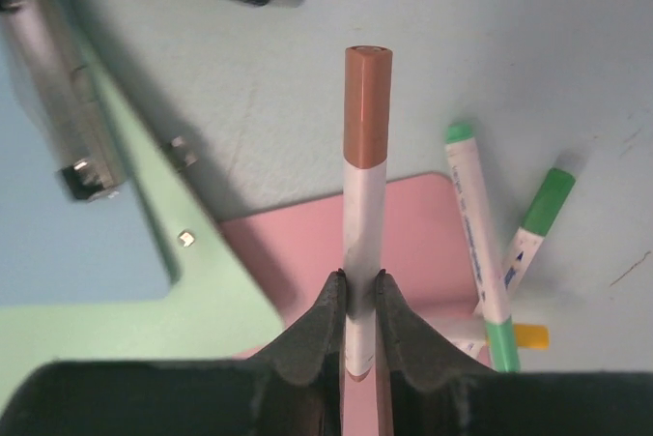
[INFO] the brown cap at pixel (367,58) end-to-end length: 1.2in.
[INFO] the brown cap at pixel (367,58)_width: 0.5in.
